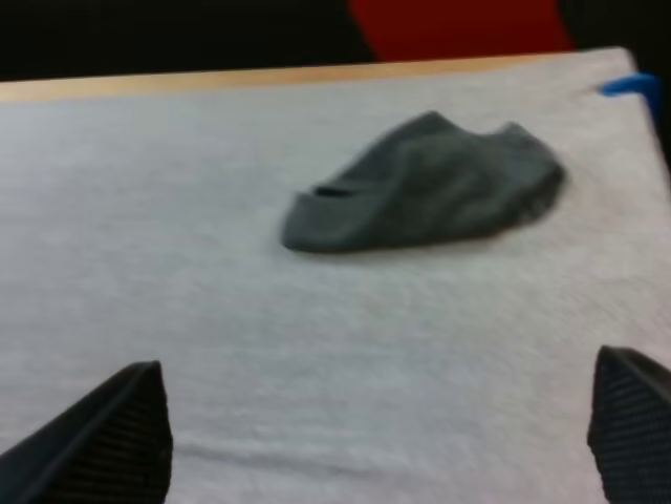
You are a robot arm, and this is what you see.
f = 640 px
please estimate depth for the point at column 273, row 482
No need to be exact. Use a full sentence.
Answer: The distance between the lens and the point at column 273, row 482 is 0.46 m.
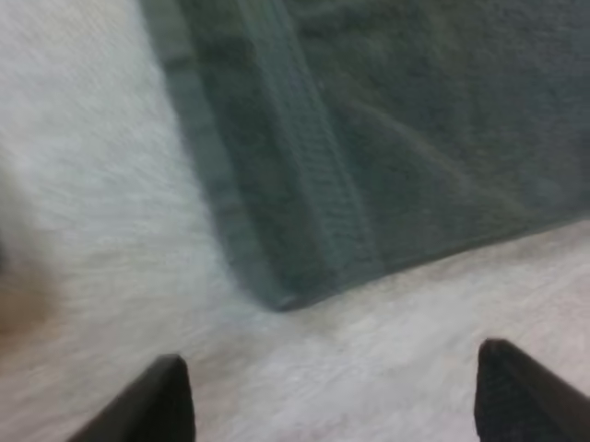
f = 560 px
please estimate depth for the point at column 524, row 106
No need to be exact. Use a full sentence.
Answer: The distance between the lens and the point at column 524, row 106 is 0.30 m.
